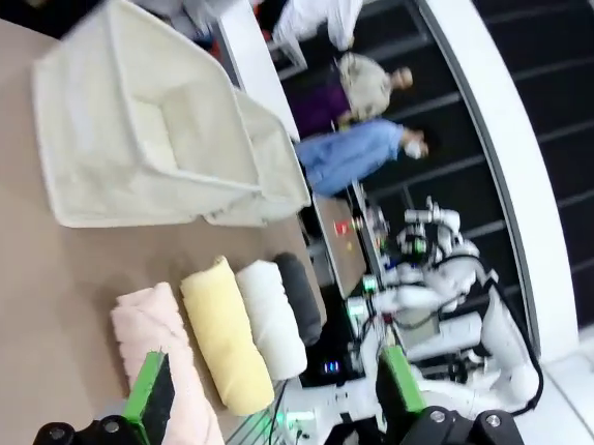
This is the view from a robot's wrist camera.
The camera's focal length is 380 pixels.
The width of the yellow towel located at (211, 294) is 75 millimeters.
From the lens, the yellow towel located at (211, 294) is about 489 millimeters away.
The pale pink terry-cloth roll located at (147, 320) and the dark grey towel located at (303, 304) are 494 millimeters apart.
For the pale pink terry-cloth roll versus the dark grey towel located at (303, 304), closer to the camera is the pale pink terry-cloth roll.
